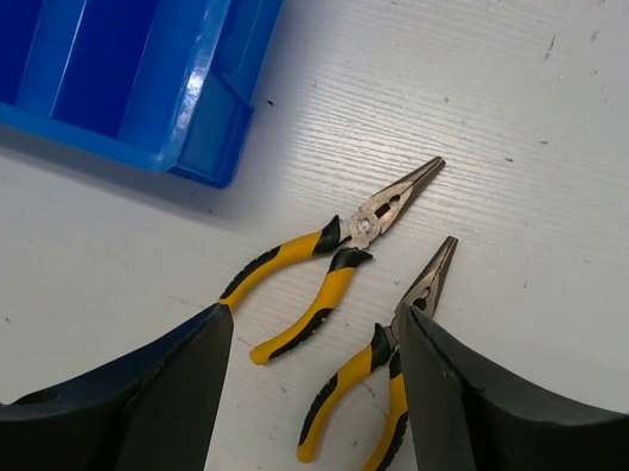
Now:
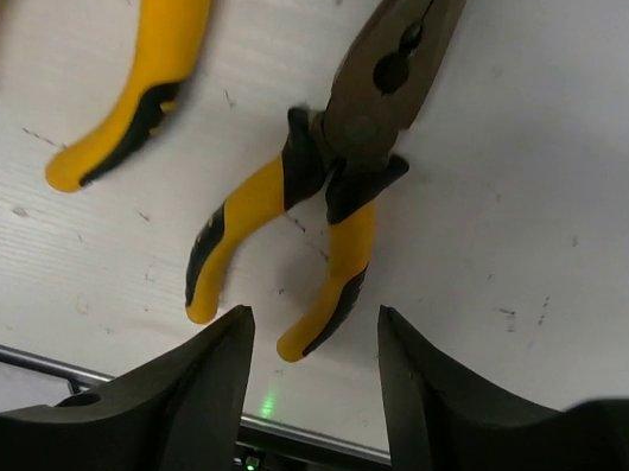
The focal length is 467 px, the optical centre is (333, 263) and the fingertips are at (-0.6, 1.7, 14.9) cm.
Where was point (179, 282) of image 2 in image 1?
[291, 438]
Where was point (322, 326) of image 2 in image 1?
[383, 454]
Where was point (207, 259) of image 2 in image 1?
[323, 404]
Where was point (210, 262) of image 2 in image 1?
[324, 407]
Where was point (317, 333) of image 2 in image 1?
[380, 461]
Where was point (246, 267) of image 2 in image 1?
[335, 426]
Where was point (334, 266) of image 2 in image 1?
[392, 408]
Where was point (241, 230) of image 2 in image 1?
[346, 384]
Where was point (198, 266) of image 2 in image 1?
[316, 410]
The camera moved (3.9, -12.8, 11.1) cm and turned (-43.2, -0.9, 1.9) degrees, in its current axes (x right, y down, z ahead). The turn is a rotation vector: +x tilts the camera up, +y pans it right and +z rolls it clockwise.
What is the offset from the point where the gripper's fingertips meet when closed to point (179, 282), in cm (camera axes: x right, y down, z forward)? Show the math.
Match in image 1: (291, 438)
Lens distortion: small
Corrected for the turn = (291, 438) rotated by (43.2, 0.9, -1.9) degrees = (298, 69)
Disparity in y = 69 - 282 = -213 px
Pixels from centre = 69 - 263 = -194 px
Depth = (focal length * move down - pixels from centre * move ahead) / disparity = (467 * (-12.8) - (-194) * 11.1) / (-213) = (-5977.6 - (-2153.4)) / (-213) = -3824.2 / (-213) = 18.0 cm
Right of the camera = (x - centre x) * depth / focal length = (179 - 333) * 18.0 / 467 = -5.9 cm
Down from the camera = (y - centre y) * depth / focal length = (282 - 263) * 18.0 / 467 = 0.7 cm
From the fingertips = (right, down, depth) - fingertips = (-5.9, 0.7, 18.0) - (-0.6, 1.7, 14.9) = (-5.3, -1.0, 3.1) cm
Between the fingers? no
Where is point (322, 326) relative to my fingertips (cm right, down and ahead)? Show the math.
Match in image 1: (383, 454)
Lens distortion: small
Corrected for the turn = (383, 454) rotated by (43.2, 0.9, -1.9) degrees = (391, 82)
Disparity in y = 82 - 326 = -244 px
Pixels from centre = 82 - 263 = -181 px
Depth = (focal length * move down - pixels from centre * move ahead) / disparity = (467 * (-12.8) - (-181) * 11.1) / (-244) = (-5977.6 - (-2009.1)) / (-244) = -3968.5 / (-244) = 16.3 cm
Right of the camera = (x - centre x) * depth / focal length = (322 - 333) * 16.3 / 467 = -0.4 cm
Down from the camera = (y - centre y) * depth / focal length = (326 - 263) * 16.3 / 467 = 2.2 cm
From the fingertips = (right, down, depth) - fingertips = (-0.4, 2.2, 16.3) - (-0.6, 1.7, 14.9) = (0.2, 0.5, 1.4) cm
Between the fingers? maybe
